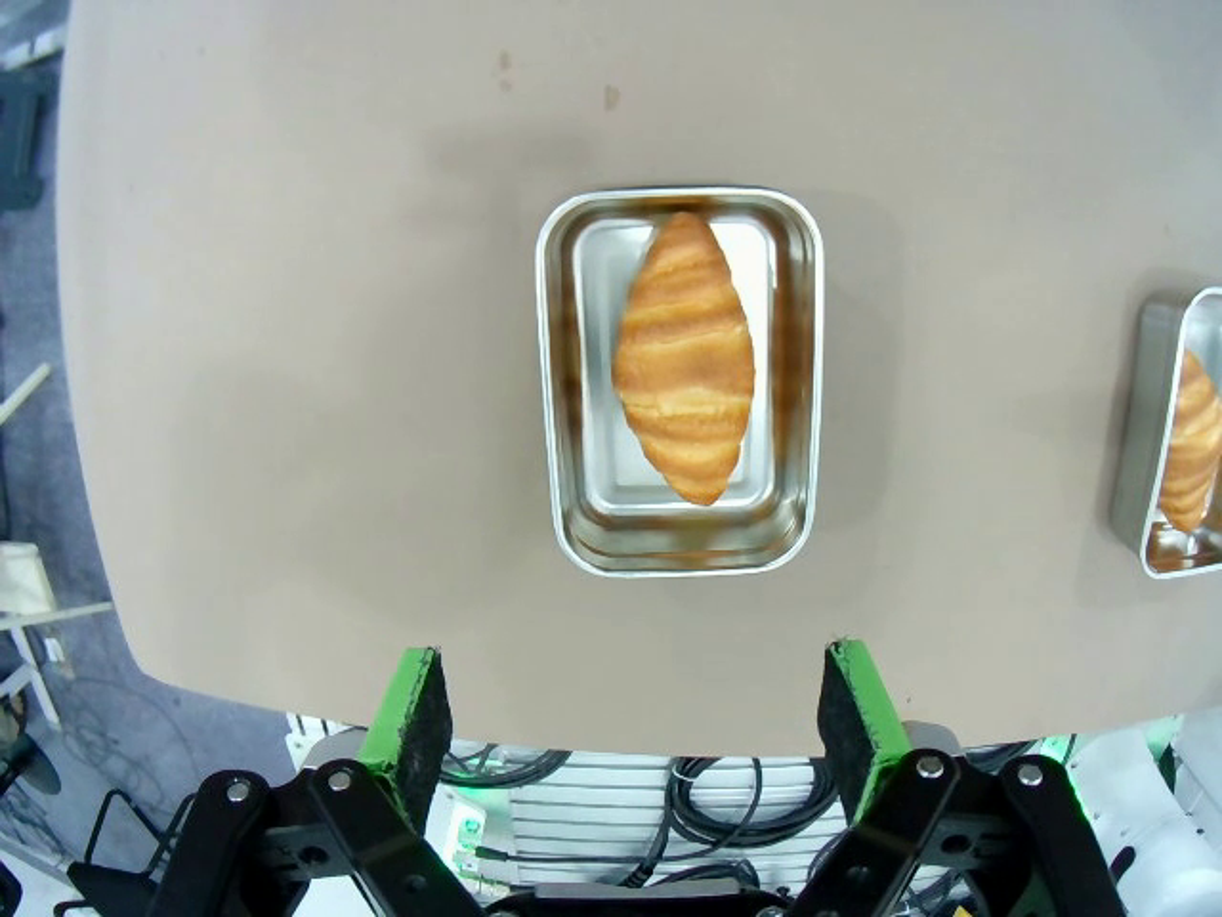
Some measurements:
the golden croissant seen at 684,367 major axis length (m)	0.123
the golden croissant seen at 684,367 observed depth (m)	0.311
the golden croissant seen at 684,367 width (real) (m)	0.064
